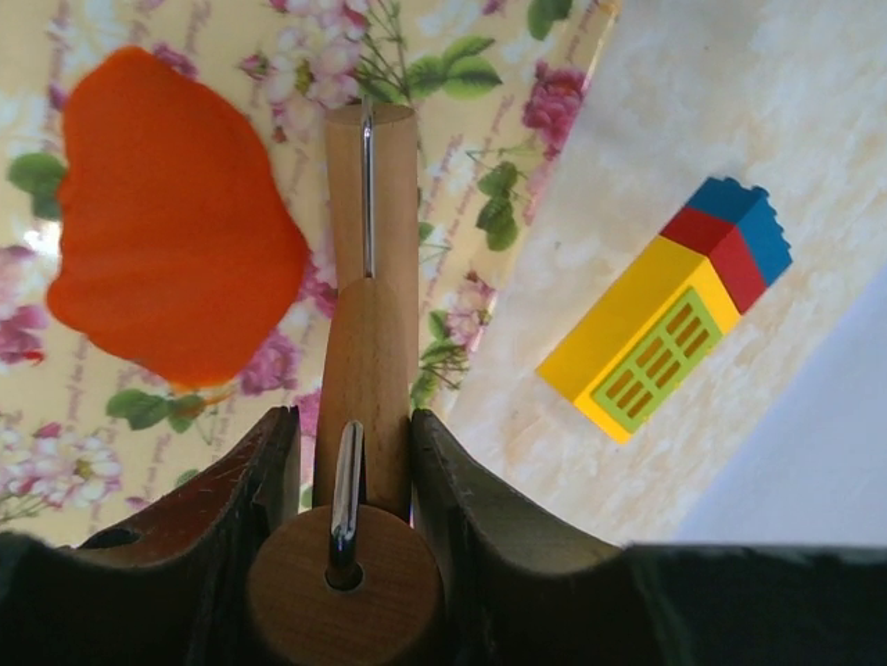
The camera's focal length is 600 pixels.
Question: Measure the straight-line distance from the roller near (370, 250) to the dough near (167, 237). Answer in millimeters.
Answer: 69 millimeters

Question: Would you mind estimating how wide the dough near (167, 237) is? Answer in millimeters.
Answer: 89 millimeters

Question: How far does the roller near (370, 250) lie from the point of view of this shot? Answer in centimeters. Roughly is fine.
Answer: 19 centimeters

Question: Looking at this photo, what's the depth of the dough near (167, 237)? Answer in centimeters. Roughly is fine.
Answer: 20 centimeters

